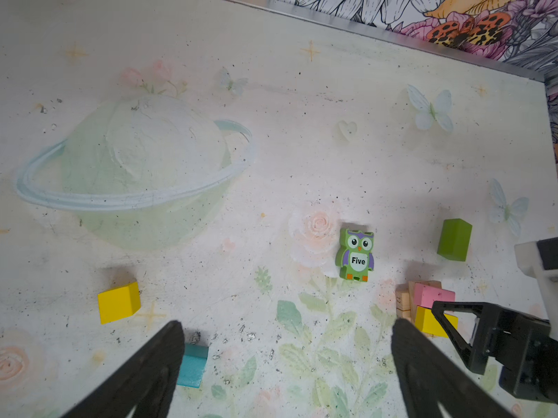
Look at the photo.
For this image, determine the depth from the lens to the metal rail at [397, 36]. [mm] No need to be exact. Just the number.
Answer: 440
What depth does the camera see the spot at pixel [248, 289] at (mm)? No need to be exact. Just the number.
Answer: 325
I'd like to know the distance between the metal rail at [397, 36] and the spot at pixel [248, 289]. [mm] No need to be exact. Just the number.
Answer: 514
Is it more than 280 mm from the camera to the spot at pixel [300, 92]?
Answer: Yes.
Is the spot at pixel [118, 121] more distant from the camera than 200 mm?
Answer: Yes.
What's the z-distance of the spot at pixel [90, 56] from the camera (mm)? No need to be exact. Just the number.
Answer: 310
